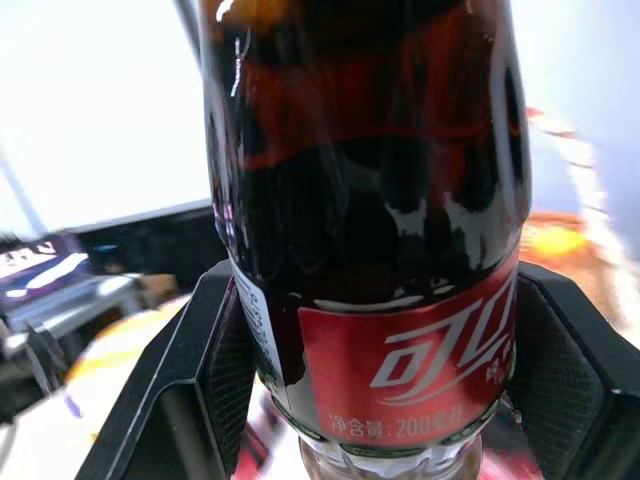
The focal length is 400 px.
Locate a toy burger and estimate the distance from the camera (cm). Not in view.
